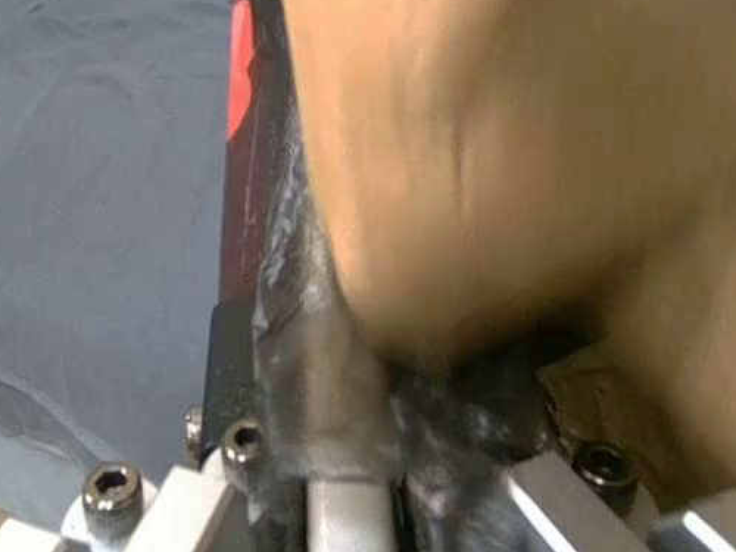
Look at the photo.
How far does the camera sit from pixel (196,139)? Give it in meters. Pixel (196,139) sits about 0.530m away.
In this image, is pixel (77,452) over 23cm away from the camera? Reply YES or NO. YES
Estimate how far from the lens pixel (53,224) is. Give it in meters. Around 0.501m.
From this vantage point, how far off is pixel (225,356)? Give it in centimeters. Its depth is about 12.3cm.
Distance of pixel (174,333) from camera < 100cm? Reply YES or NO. YES
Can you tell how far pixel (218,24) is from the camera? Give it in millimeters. Roughly 633mm from the viewpoint.
